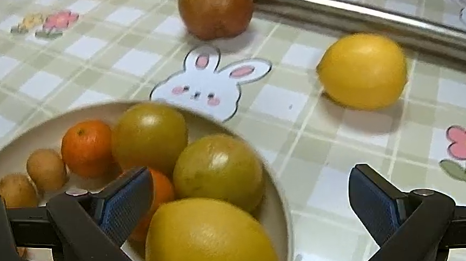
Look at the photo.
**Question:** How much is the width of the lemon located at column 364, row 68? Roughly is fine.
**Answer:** 6 centimeters

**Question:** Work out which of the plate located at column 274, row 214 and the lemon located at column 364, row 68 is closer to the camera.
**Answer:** the plate

